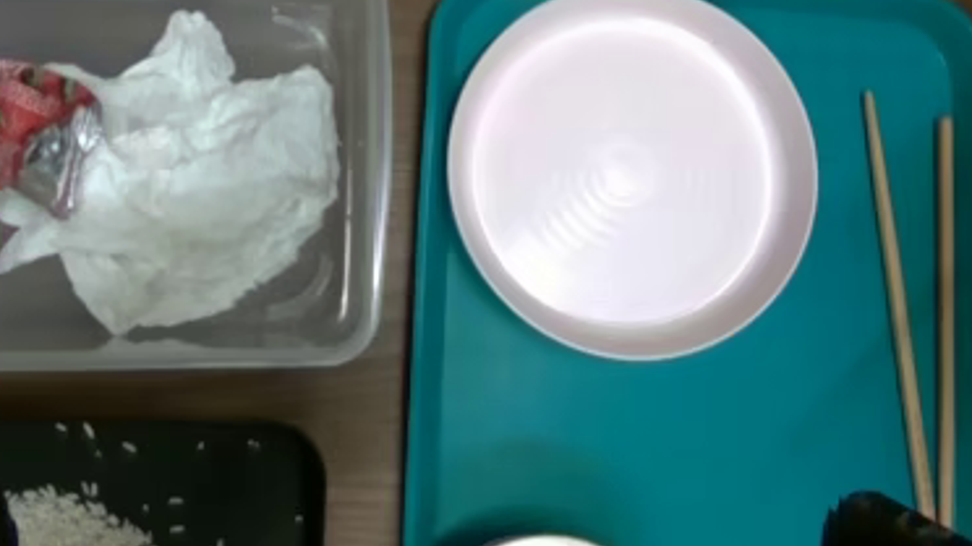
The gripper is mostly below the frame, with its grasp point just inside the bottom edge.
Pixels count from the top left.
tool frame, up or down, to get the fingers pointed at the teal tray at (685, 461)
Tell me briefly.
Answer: The gripper should go down.
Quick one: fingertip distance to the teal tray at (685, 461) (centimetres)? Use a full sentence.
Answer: The teal tray is located 36.5 cm from the end effector's fingertips.
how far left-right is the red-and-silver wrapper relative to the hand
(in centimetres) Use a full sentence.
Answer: Laterally, the red-and-silver wrapper lies away from the gripper tips by 17.3 cm left.
